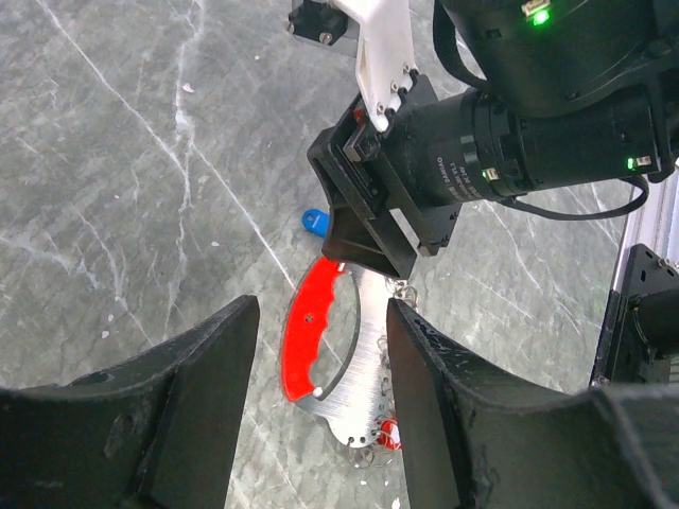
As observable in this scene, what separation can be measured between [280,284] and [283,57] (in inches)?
8.91

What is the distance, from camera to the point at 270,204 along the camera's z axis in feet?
1.097

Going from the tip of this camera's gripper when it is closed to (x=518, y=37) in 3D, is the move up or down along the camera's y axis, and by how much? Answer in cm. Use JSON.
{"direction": "up", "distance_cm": 8.7}

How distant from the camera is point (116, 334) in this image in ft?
0.861

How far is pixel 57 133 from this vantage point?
0.962 ft

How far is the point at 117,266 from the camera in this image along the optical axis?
0.908 ft

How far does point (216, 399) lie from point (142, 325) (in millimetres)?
204

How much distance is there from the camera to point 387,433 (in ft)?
0.984

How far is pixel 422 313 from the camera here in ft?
1.148

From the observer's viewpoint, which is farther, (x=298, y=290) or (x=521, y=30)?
(x=298, y=290)

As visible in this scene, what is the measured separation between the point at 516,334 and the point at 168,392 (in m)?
0.366

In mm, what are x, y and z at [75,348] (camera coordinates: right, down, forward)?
(-161, 56, 252)

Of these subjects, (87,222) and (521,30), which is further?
(87,222)

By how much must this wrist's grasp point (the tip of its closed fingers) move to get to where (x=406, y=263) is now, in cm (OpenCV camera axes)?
(4.0, -1.5, 10.5)

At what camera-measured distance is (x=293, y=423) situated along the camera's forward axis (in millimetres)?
282

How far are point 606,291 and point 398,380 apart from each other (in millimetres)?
430

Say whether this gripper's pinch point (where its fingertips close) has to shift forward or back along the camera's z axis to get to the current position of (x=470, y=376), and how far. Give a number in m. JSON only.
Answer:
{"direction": "back", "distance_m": 0.068}

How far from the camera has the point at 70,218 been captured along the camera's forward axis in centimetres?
27.6

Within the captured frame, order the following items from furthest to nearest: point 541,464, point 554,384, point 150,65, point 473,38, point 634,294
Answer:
1. point 634,294
2. point 554,384
3. point 150,65
4. point 473,38
5. point 541,464

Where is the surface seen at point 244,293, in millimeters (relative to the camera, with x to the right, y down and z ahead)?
(-68, 26, 301)

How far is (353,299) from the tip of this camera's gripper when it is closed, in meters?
0.183

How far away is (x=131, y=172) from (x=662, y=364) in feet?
1.717

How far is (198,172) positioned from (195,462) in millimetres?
275

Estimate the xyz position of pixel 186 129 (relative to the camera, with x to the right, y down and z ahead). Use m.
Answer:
(-0.122, -0.102, 0.331)

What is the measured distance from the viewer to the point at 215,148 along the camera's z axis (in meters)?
0.334

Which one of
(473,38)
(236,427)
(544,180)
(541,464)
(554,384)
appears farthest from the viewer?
(554,384)

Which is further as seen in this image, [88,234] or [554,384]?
[554,384]
